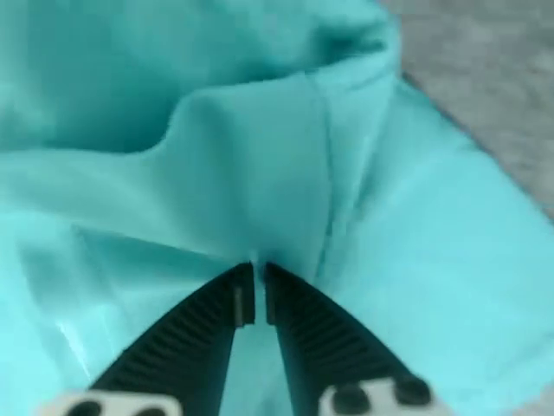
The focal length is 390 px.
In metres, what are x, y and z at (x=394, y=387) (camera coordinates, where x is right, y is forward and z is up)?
(0.023, 0.075, -0.034)

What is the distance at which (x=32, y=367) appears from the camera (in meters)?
0.16

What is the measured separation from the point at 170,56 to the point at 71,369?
0.13m

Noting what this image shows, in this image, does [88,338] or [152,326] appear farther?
[88,338]

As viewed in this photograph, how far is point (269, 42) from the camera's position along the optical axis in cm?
11.3

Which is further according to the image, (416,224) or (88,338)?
(88,338)

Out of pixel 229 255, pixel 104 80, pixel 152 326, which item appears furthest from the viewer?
pixel 229 255

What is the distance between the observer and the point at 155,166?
122 millimetres

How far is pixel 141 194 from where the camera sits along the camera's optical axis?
12.7cm

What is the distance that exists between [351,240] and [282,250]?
0.02m

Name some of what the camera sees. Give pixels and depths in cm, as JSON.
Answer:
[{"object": "teal shirt", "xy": [260, 156], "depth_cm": 12.3}]

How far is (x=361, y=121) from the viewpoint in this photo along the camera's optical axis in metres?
0.12

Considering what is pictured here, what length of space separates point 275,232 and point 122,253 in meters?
0.06

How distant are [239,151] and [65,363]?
0.368 feet

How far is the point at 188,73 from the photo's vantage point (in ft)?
0.39

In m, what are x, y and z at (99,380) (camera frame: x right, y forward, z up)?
(-0.037, 0.081, -0.035)

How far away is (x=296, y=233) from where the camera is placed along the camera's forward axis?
0.438ft

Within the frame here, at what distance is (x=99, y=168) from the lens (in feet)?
0.40
